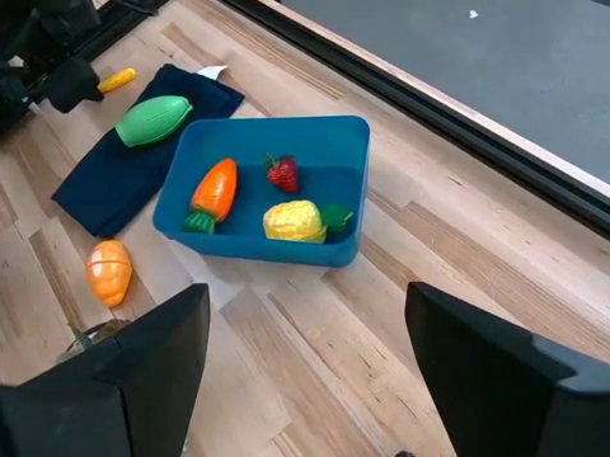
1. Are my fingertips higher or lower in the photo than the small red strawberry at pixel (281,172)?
In the photo, the fingertips appear lower than the small red strawberry at pixel (281,172).
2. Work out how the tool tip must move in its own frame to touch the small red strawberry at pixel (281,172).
Move 0.3 cm left, 3.4 cm down and 30.3 cm forward.
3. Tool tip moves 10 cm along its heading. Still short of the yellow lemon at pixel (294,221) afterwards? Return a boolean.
true
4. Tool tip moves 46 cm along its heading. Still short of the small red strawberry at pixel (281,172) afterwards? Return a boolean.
false
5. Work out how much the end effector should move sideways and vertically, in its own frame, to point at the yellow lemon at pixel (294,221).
The in-plane displacement from the gripper axis to the yellow lemon at pixel (294,221) amounts to 0.7 cm right and 6.2 cm down.
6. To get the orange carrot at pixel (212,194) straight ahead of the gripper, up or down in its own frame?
In the end effector's frame, pointing straight at the orange carrot at pixel (212,194) requires the gripper to move down.
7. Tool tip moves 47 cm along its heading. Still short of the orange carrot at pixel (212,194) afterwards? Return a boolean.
false
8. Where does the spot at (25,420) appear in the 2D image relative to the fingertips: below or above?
The spot at (25,420) appears below the fingertips in the 2D image.
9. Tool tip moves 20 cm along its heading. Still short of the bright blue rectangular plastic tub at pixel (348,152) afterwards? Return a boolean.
true
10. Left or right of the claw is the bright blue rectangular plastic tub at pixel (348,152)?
Right, as far as I can tell.
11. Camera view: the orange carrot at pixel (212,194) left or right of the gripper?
Looks like left.
